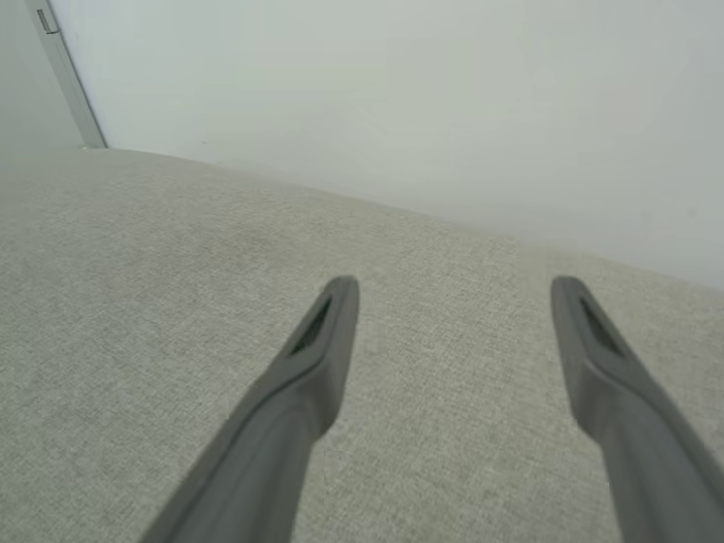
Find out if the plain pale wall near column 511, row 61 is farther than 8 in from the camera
yep
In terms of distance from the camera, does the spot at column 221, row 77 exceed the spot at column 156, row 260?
yep
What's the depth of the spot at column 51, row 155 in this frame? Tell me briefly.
Somewhere near 24.0 in.
